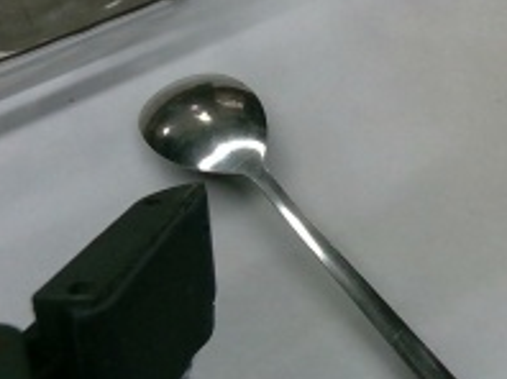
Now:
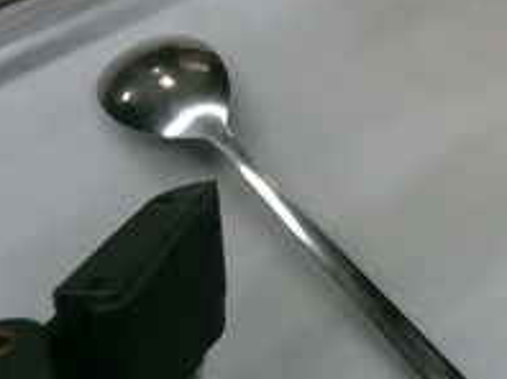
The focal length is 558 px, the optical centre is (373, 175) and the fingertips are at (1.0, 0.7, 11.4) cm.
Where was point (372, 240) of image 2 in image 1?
[398, 275]
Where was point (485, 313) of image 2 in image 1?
[504, 349]
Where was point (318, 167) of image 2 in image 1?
[347, 204]
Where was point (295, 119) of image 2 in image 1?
[327, 156]
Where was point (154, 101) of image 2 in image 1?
[192, 135]
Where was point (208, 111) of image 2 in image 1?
[244, 147]
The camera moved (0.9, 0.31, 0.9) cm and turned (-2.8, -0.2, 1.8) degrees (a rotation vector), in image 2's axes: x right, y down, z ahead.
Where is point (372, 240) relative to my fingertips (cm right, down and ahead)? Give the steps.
In image 1: (398, 275)
Lens distortion: small
Corrected for the turn = (398, 275) rotated by (2.8, 0.2, -1.8) degrees = (402, 246)
Parallax in x = 402 - 372 = 30 px
Pixels from centre = 402 - 373 = 29 px
Depth = (focal length × move right - pixels from centre × move ahead) / parallax = (558 × 0.9 - 29 × 0.9) / 30 = (502.2 - 26.1) / 30 = 476.1 / 30 = 15.9 cm
Right of the camera = (x - centre x) × depth / focal length = (372 - 373) × 15.9 / 558 = 0.0 cm
Down from the camera = (y - centre y) × depth / focal length = (240 - 175) × 15.9 / 558 = 1.9 cm
Offset = (right, down, depth) - fingertips = (0.0, 1.9, 15.9) - (1.0, 0.7, 11.4) = (-1.0, 1.2, 4.5) cm
Would the fingertips close on that exact spot? no
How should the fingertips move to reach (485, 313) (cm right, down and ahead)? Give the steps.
In image 1: (504, 349)
Lens distortion: small
Corrected for the turn = (504, 349) rotated by (2.8, 0.2, -1.8) degrees = (509, 315)
Parallax in x = 509 - 485 = 24 px
Pixels from centre = 509 - 373 = 136 px
Depth = (focal length × move right - pixels from centre × move ahead) / parallax = (558 × 0.9 - 136 × 0.9) / 24 = (502.2 - 122.4) / 24 = 379.8 / 24 = 15.8 cm
Right of the camera = (x - centre x) × depth / focal length = (485 - 373) × 15.8 / 558 = 3.2 cm
Down from the camera = (y - centre y) × depth / focal length = (313 - 175) × 15.8 / 558 = 3.9 cm
Offset = (right, down, depth) - fingertips = (3.2, 3.9, 15.8) - (1.0, 0.7, 11.4) = (2.2, 3.2, 4.4) cm
Would the fingertips close on that exact spot? no
